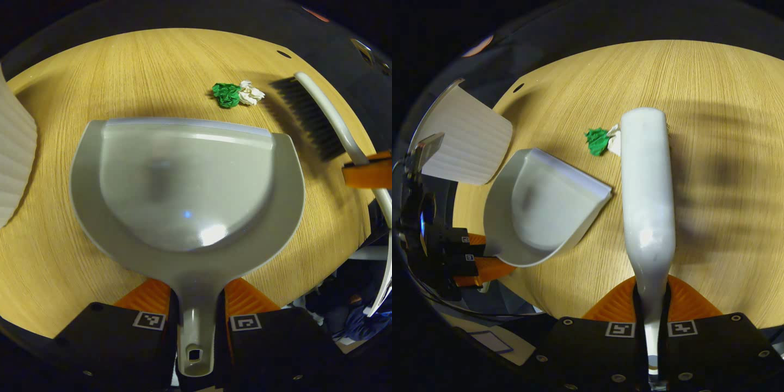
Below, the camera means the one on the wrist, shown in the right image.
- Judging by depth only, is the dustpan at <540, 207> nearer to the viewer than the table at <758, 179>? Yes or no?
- no
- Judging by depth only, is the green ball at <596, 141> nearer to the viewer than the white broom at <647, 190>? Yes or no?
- no
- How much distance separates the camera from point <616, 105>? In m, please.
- It's 0.216 m away.
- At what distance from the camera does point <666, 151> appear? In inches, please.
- Depth: 3.9 in.
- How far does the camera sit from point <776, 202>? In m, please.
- 0.097 m from the camera.
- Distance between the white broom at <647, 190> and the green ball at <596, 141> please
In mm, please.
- 126 mm
